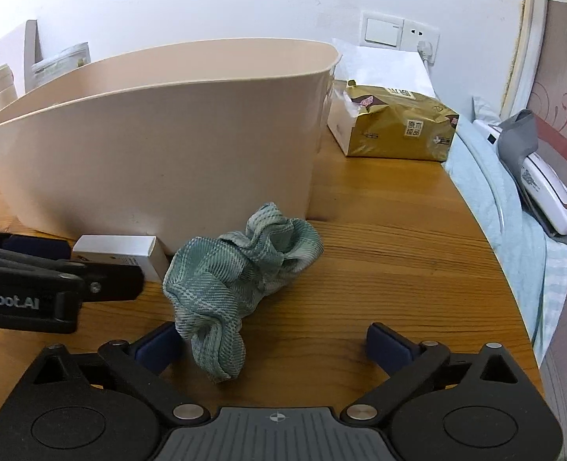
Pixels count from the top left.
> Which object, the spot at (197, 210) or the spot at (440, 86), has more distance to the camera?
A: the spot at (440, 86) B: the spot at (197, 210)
A
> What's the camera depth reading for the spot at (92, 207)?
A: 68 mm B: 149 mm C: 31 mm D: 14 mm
B
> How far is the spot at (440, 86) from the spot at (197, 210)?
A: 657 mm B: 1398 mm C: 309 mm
A
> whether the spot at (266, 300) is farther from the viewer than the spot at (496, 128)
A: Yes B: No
B
